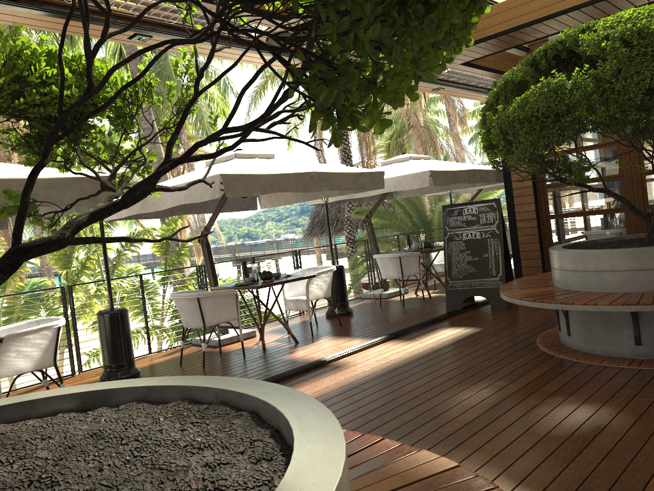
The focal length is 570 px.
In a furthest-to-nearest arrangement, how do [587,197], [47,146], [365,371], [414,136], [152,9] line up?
[414,136], [587,197], [365,371], [152,9], [47,146]

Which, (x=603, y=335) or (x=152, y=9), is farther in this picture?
(x=603, y=335)

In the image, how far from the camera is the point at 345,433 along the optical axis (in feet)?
6.81

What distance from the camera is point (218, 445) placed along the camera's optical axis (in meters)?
1.30

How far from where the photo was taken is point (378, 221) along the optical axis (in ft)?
52.0

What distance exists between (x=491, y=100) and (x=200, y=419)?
3876 mm

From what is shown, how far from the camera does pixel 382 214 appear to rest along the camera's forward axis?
1599cm

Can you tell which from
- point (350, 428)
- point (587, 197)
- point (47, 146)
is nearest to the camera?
point (47, 146)

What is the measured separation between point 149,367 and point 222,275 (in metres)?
54.9

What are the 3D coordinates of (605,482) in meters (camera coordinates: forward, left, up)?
(2.54, -1.25, -1.11)

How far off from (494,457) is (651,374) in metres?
1.72

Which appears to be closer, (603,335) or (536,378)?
(536,378)

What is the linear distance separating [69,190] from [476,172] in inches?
233

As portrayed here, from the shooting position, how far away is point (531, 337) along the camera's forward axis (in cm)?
545

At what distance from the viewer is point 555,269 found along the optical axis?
195 inches

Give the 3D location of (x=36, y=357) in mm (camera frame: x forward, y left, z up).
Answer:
(4592, 2359, -997)

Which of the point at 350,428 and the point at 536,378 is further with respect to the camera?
the point at 536,378

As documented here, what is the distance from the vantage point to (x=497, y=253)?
7.17 metres

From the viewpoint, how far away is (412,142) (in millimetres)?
19513

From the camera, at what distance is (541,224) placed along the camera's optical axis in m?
8.36

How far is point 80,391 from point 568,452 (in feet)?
7.71

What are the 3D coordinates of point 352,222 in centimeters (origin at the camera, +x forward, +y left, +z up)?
(1637, -73, 34)

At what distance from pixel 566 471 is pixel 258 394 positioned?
1861mm
